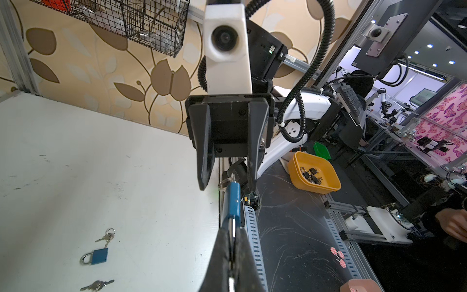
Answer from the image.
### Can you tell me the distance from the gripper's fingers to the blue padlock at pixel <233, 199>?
0.8 in

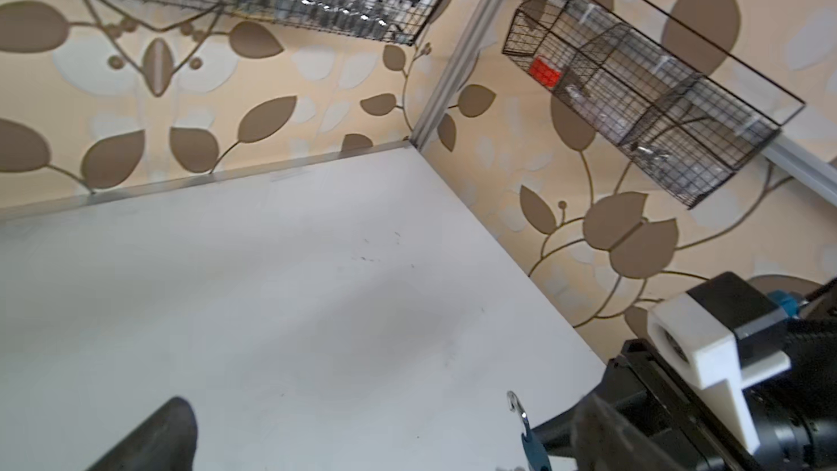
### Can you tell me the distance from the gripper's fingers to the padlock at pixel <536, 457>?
6.8 in

